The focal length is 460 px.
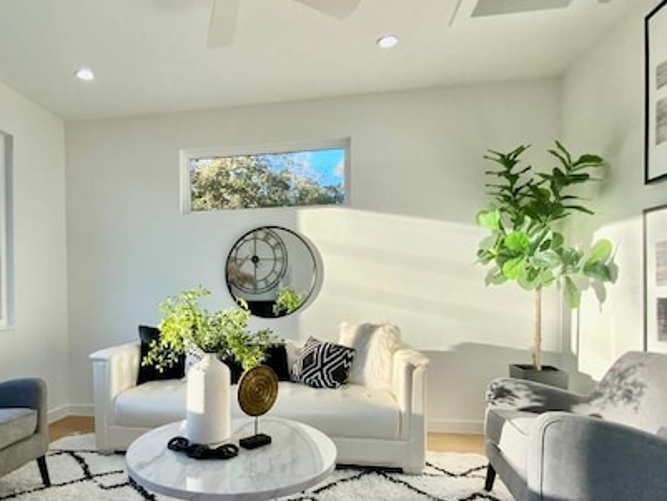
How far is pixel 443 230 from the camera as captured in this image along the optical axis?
3.79 m

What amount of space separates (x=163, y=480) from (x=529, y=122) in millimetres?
3557

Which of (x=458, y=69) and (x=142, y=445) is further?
(x=458, y=69)

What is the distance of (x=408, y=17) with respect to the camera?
2838 mm

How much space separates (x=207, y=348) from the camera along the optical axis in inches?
74.4

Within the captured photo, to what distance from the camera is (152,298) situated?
3790 millimetres

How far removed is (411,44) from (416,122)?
787mm

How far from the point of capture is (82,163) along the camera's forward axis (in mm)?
3918

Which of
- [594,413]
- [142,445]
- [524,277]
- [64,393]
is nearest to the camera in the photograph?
[142,445]

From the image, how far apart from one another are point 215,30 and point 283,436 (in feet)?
6.50

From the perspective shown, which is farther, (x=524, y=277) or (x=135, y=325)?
(x=135, y=325)

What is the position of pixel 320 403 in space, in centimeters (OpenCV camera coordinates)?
(-9, 92, 272)

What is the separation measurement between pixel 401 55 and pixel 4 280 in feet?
10.7

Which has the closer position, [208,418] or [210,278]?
[208,418]

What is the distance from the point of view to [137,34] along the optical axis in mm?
2726

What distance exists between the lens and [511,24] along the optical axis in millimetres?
3043

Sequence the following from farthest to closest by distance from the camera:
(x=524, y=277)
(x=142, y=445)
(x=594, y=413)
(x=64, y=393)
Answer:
(x=64, y=393) → (x=524, y=277) → (x=594, y=413) → (x=142, y=445)

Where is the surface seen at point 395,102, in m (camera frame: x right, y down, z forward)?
(0.43, -1.13, 3.89)

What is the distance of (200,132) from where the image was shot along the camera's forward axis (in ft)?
12.9

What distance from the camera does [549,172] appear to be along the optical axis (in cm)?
383

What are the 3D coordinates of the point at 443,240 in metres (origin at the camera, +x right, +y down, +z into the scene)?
(0.80, -0.06, 3.78)

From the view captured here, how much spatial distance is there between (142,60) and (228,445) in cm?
255

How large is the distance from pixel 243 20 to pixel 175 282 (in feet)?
6.77
